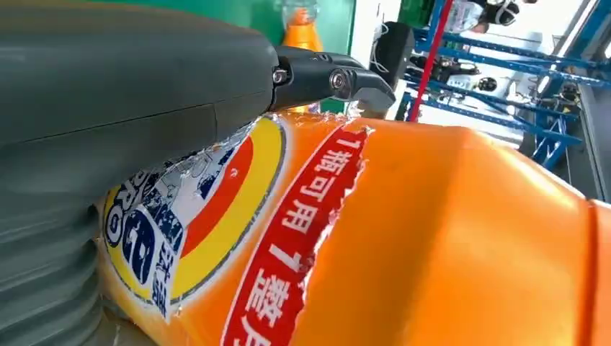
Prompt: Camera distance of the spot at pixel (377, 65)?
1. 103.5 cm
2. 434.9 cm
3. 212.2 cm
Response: 1.

